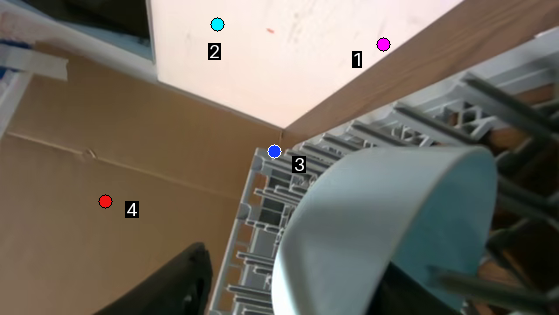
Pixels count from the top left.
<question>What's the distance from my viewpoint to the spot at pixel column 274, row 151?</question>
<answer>Roughly 56.3 cm.</answer>
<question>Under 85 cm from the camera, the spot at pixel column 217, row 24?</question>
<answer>Yes.</answer>
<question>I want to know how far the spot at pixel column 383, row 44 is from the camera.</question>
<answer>Roughly 39.7 cm.</answer>
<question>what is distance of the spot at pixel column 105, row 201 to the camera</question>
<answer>Roughly 61.4 cm.</answer>
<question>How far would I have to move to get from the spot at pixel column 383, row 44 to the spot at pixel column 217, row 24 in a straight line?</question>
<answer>Roughly 25.7 cm.</answer>
